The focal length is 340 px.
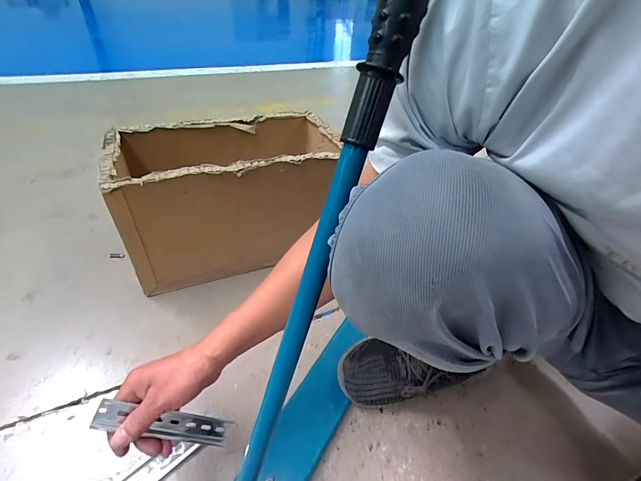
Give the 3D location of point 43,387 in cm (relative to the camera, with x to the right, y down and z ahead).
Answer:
(-43.6, 23.2, 53.5)

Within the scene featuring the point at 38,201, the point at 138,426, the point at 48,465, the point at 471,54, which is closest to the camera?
the point at 471,54

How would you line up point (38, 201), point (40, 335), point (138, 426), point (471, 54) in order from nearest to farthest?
1. point (471, 54)
2. point (138, 426)
3. point (40, 335)
4. point (38, 201)

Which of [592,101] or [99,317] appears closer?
[592,101]

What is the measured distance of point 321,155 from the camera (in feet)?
2.132

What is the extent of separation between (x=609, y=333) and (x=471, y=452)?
0.915ft

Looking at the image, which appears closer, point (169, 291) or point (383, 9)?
point (383, 9)

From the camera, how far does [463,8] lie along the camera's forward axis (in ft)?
0.706

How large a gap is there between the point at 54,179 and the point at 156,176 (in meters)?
0.605

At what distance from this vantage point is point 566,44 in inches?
7.42

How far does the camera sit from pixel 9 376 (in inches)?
21.66

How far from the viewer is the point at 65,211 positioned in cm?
86.1

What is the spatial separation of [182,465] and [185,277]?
1.103ft

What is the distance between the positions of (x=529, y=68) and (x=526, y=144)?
45 mm

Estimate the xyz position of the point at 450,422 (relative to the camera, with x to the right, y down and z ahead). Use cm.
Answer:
(20.5, 28.8, 53.8)

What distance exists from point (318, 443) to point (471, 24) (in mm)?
520

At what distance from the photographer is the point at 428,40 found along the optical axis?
246 millimetres

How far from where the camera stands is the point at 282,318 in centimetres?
43.4

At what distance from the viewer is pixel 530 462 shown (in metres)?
0.507

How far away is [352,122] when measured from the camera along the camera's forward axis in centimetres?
24.3

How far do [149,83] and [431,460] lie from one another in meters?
1.913

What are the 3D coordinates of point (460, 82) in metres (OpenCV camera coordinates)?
(0.096, -0.109, 0.234)

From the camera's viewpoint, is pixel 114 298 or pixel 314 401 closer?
pixel 314 401
